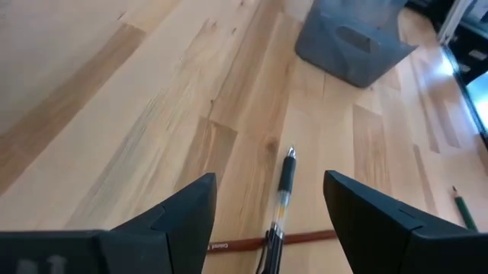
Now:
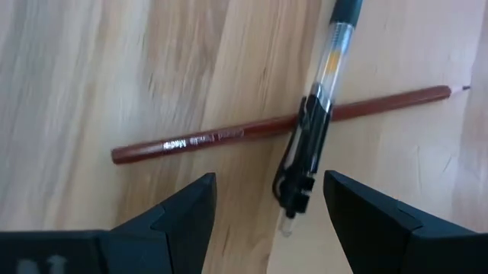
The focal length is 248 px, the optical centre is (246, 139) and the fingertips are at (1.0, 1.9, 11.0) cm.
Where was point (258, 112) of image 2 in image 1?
[236, 234]
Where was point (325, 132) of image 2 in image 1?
[281, 252]
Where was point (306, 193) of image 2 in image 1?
out of view
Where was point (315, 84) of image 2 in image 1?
[273, 223]
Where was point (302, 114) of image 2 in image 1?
[267, 239]
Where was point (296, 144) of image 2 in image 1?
[265, 258]
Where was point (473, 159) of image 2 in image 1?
out of view
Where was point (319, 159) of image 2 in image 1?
[279, 268]
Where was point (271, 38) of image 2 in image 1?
[245, 194]
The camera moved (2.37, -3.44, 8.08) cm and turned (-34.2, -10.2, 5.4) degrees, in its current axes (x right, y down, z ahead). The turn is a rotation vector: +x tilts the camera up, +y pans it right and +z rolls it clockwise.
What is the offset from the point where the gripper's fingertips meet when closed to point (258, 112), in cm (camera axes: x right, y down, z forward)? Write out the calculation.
Same point in image 1: (236, 234)
Lens distortion: small
With the camera's turn undone = (236, 234) rotated by (34.2, 10.2, -5.4) degrees = (283, 79)
Shift in y = 79 - 112 = -33 px
Pixels from centre = 79 - 139 = -60 px
Depth = (focal length * move down - pixels from centre * move ahead) / shift = (248 * (-3.44) - (-60) * 8.08) / (-33) = (-853.12 - (-484.8)) / (-33) = -368.32 / (-33) = 11.2 cm
Right of the camera = (x - centre x) * depth / focal length = (258 - 246) * 11.2 / 248 = 0.5 cm
Down from the camera = (y - centre y) * depth / focal length = (112 - 139) * 11.2 / 248 = -1.2 cm
From the fingertips = (right, down, depth) - fingertips = (0.5, -1.2, 11.2) - (1.0, 1.9, 11.0) = (-0.5, -3.1, 0.2) cm
Between the fingers? no
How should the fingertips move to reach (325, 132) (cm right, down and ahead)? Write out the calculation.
Same point in image 1: (281, 252)
Lens distortion: small
With the camera's turn undone = (281, 252) rotated by (34.2, 10.2, -5.4) degrees = (328, 92)
Shift in y = 92 - 132 = -40 px
Pixels from centre = 92 - 139 = -47 px
Depth = (focal length * move down - pixels from centre * move ahead) / shift = (248 * (-3.44) - (-47) * 8.08) / (-40) = (-853.12 - (-379.76)) / (-40) = -473.36 / (-40) = 11.8 cm
Right of the camera = (x - centre x) * depth / focal length = (325 - 246) * 11.8 / 248 = 3.8 cm
Down from the camera = (y - centre y) * depth / focal length = (132 - 139) * 11.8 / 248 = -0.3 cm
From the fingertips = (right, down, depth) - fingertips = (3.8, -0.3, 11.8) - (1.0, 1.9, 11.0) = (2.8, -2.2, 0.8) cm
Between the fingers? no
